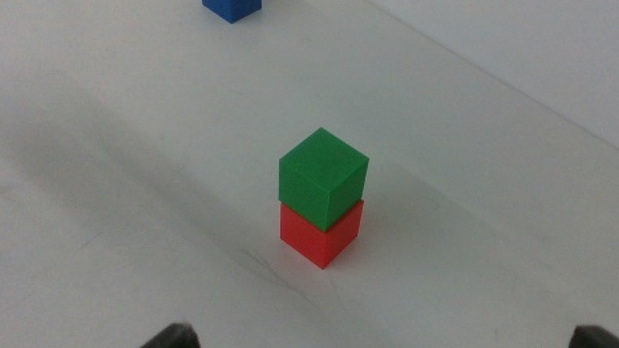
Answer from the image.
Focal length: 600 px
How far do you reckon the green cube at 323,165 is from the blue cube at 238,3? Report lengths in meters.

0.36 m.

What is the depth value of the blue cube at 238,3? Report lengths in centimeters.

72 cm.

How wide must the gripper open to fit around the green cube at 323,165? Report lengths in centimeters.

7 cm.

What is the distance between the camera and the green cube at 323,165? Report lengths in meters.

0.46 m.

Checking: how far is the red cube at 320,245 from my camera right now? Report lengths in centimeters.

51 cm.

